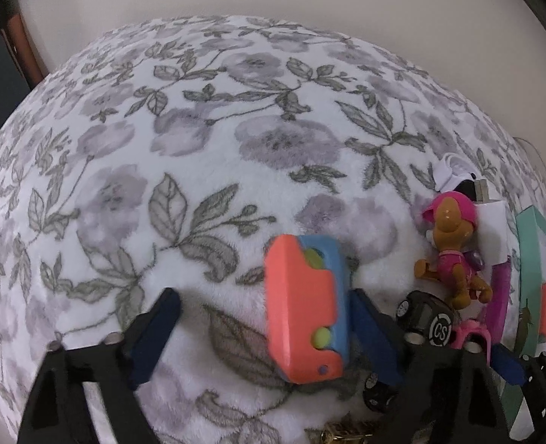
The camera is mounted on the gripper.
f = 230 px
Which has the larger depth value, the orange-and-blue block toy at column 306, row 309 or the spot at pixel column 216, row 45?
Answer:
the spot at pixel column 216, row 45
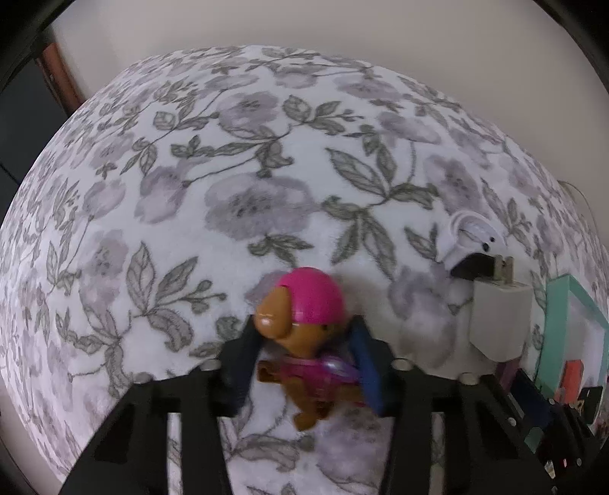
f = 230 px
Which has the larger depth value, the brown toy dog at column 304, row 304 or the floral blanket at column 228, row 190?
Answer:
the floral blanket
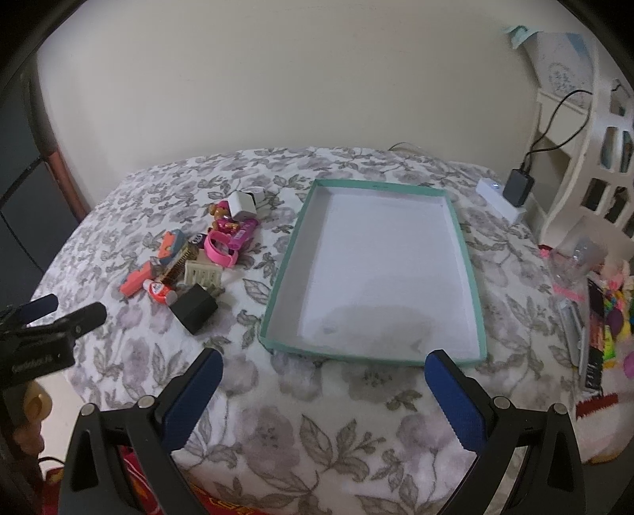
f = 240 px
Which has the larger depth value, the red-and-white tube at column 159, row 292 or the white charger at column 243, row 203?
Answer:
the white charger
